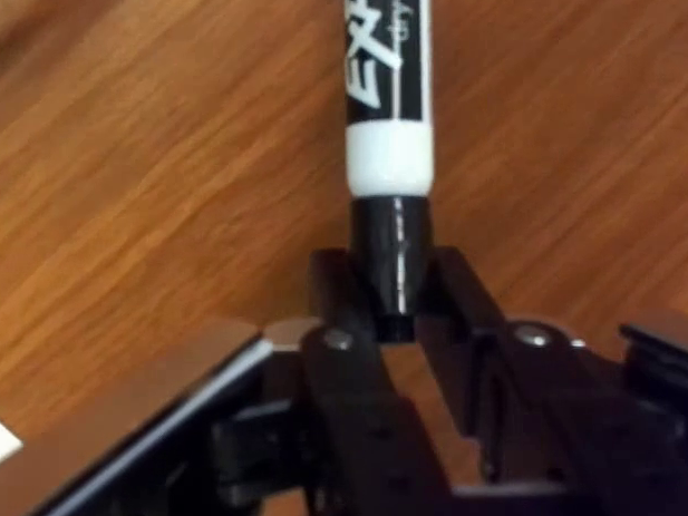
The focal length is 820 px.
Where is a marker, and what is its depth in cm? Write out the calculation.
Position in the image: (406, 244)
Opposite edges: (344, 74), (429, 72)
Apparent size = √((429 - 344)² + (74 - 72)²) = 85 px
Actual size ≈ 1.7 cm
Distance from the camera = focal length · actual size / apparent size = 820 · 1.7 / 85 = 16.4 cm
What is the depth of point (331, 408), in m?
0.108
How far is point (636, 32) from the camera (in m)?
0.197
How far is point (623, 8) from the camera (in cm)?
19.6
